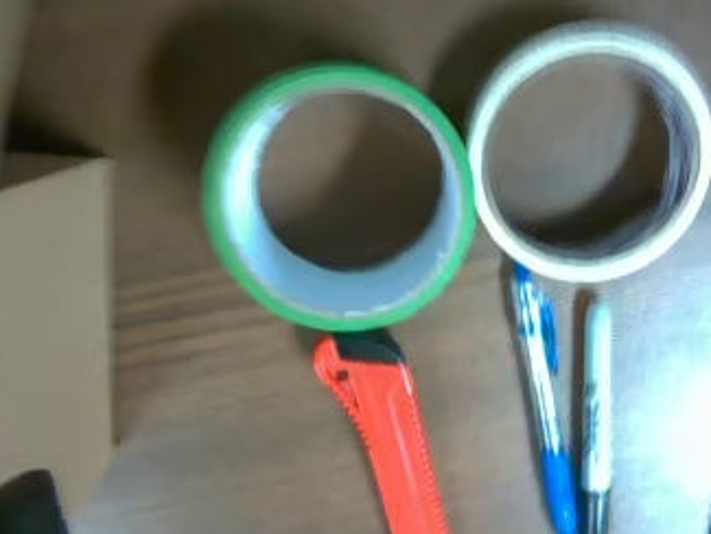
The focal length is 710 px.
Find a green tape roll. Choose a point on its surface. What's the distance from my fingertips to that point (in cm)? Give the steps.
Where the fingertips would meet: pixel (392, 507), depth ≈ 9.5 cm
Green tape roll: pixel (320, 296), depth ≈ 26.1 cm
Forward = object depth - fingertip depth = 26.1 - 9.5 = 16.6 cm
Right of the fingertips ≈ -2.7 cm
Down from the fingertips ≈ -1.7 cm
Distance = sqrt(forward^2 + right^2 + down^2) = sqrt(16.6^2 + (-2.7)^2 + (-1.7)^2) = 16.9 cm
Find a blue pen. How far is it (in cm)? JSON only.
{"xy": [528, 296], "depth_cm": 29.4}
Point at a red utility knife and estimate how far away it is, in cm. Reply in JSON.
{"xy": [359, 362], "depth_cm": 29.0}
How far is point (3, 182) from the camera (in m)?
0.216
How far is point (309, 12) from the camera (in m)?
0.269
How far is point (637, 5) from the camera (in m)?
0.270
